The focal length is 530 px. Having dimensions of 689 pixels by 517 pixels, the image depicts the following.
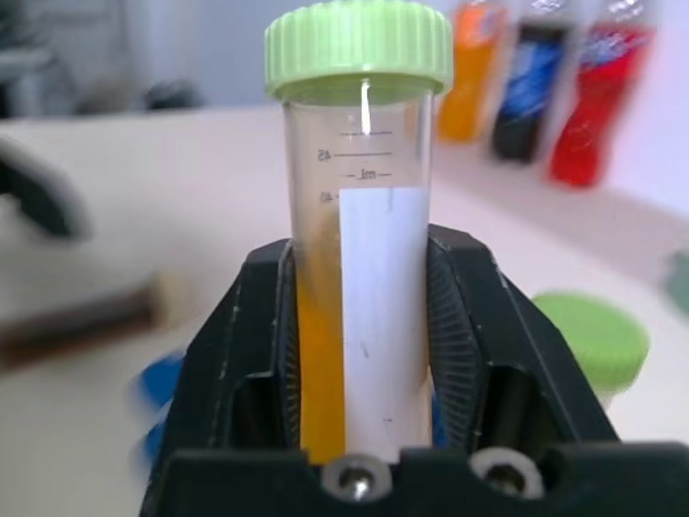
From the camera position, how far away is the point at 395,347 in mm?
90

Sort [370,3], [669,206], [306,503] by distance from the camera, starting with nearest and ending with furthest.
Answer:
[306,503] < [370,3] < [669,206]

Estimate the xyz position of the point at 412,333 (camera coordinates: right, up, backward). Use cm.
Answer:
(1.2, -1.3, -9.2)

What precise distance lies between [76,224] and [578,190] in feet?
1.783

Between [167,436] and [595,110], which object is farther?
[595,110]

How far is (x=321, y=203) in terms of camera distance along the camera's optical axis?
89 mm

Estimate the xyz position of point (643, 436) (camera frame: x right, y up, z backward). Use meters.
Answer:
(0.153, -0.091, -0.280)

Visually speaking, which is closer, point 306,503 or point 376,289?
point 306,503

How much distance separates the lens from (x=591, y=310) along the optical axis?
162 mm

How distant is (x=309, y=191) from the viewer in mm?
91

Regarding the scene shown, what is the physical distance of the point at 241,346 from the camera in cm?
6.9

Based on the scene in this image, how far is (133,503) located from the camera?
0.703ft

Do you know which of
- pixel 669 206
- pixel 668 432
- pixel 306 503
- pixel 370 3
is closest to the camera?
pixel 306 503

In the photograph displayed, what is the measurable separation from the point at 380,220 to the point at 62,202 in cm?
17.7

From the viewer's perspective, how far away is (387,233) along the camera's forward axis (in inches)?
3.36

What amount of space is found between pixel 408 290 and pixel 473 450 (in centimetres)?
2.7

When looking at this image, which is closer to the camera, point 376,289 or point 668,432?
point 376,289

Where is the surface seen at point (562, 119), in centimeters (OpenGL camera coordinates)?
(25.5, 16.3, -62.5)

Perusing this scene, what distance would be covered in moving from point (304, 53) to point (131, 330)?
0.254m

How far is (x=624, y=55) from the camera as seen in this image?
1.761ft

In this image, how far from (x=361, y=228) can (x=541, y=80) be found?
1.957 ft

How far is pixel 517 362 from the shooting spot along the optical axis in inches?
2.70

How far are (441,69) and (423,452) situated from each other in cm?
5.8
